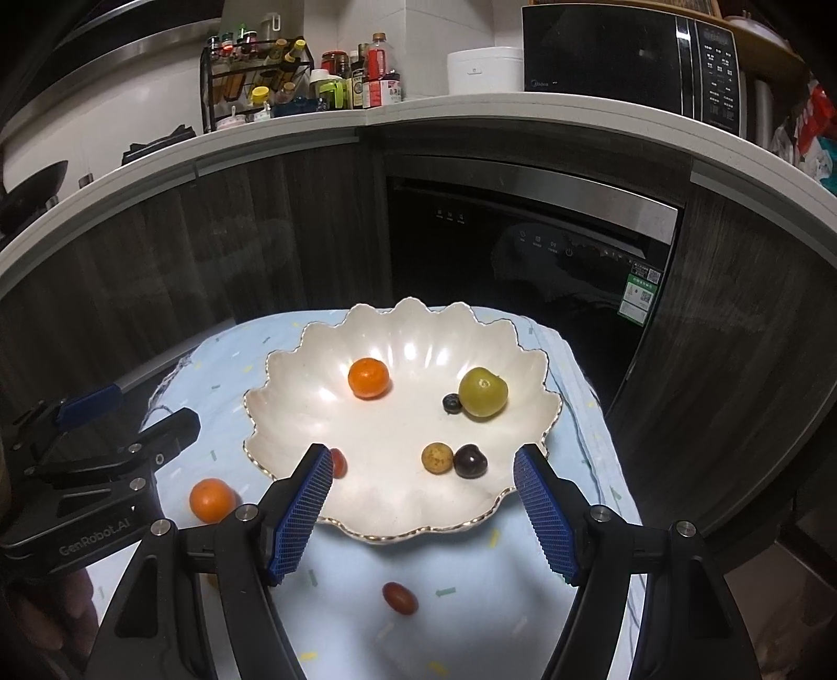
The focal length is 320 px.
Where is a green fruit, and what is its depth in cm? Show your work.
Pixel: (484, 393)
Edges: (461, 381), (503, 406)
Apparent size = sqrt((503 - 461)^2 + (406 - 381)^2) = 49 px
Physical size ≈ 4.7 cm
Depth = focal length * physical size / apparent size = 320 * 4.7 / 49 = 30.7 cm
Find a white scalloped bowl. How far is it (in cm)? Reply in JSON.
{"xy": [387, 499], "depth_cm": 25.4}
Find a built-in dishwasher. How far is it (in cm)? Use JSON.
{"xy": [570, 253], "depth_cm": 41.5}
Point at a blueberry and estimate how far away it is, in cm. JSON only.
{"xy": [451, 405], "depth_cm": 32.2}
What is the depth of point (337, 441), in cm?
30.6
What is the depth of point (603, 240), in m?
0.36
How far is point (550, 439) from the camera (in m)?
0.30
